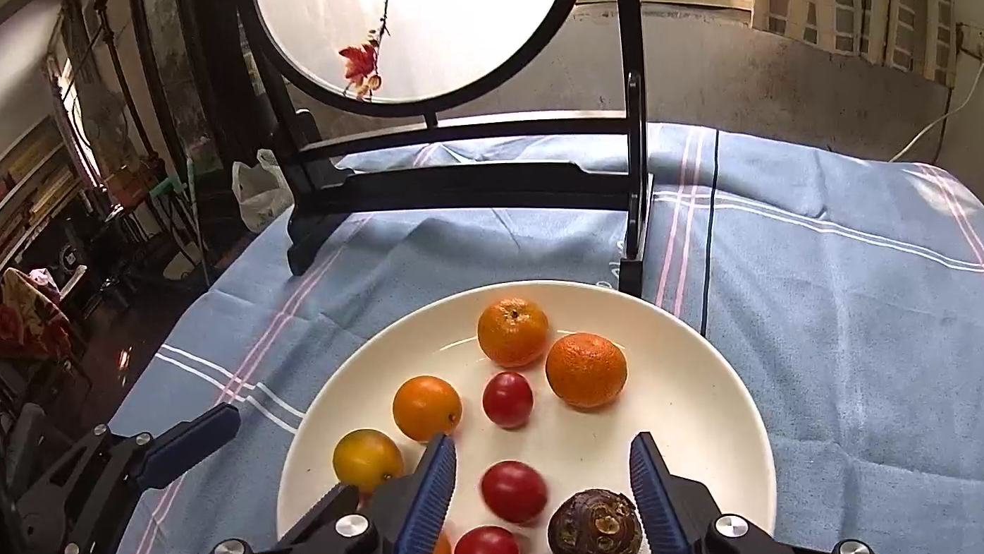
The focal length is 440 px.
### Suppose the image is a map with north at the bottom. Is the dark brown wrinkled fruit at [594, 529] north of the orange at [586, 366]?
yes

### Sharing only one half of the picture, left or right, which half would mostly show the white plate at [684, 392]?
right

